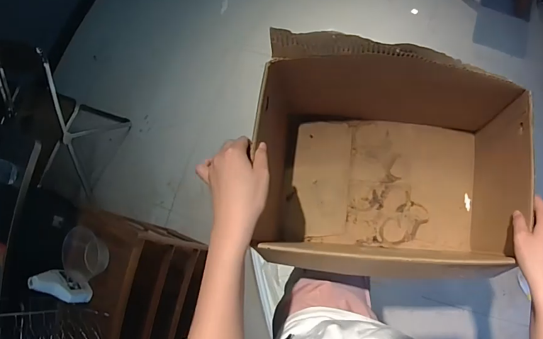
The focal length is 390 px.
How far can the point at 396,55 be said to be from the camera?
452mm

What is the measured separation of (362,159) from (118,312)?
0.75m

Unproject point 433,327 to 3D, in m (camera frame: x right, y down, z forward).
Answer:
(0.620, 0.630, 1.340)

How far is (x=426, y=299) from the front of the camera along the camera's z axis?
1.38 meters

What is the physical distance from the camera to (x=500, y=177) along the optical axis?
1.681 ft

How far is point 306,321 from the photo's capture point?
0.59m

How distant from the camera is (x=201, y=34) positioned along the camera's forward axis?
1901mm

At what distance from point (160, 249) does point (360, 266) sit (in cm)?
72.6

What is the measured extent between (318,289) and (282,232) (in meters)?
0.12

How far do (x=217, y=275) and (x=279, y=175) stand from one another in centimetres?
28.3

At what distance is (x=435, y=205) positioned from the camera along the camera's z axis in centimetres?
62.4

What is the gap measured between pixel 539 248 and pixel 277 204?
429 millimetres

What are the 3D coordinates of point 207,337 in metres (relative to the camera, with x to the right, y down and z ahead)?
(-0.082, 0.184, 0.406)

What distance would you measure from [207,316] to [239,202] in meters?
0.13

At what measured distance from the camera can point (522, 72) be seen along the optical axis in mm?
1538

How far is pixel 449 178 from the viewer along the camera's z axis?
2.063ft

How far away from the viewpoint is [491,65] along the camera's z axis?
1568mm

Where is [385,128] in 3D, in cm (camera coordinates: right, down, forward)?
(20.2, -7.5, 66.7)
